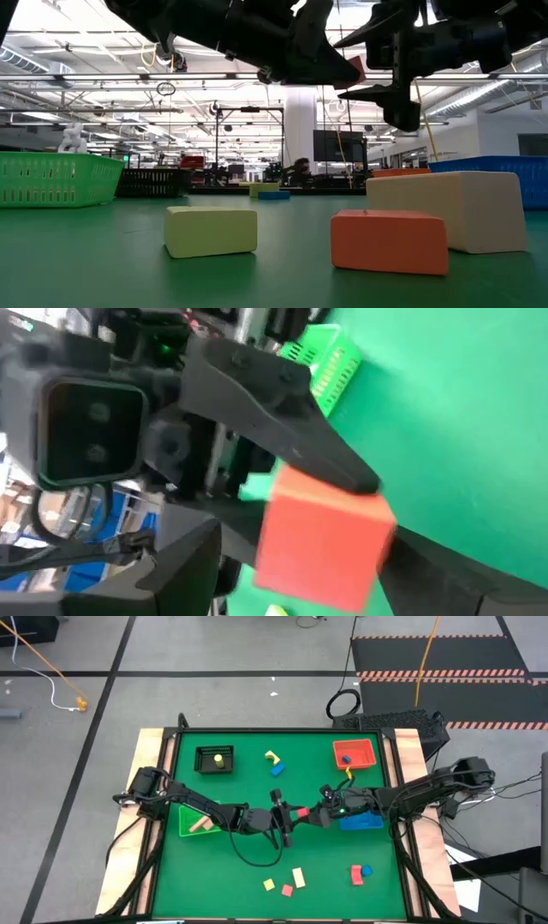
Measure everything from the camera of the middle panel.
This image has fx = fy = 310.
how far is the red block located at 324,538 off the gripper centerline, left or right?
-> Right 0.6 centimetres.
